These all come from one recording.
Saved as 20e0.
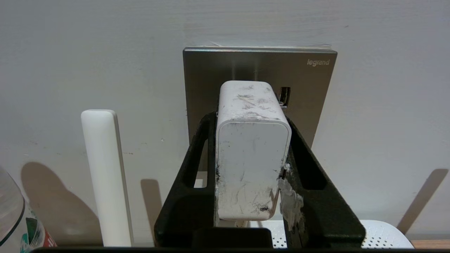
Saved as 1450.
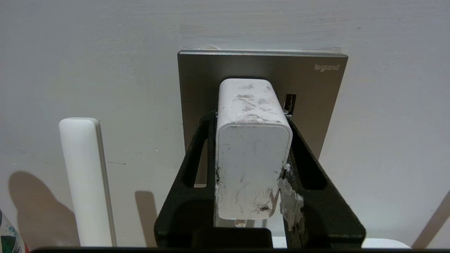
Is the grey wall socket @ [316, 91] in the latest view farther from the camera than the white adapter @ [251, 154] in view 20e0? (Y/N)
Y
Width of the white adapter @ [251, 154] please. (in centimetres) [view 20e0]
3.0 centimeters
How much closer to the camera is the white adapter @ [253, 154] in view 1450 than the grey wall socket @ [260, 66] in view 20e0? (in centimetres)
4.0 centimeters
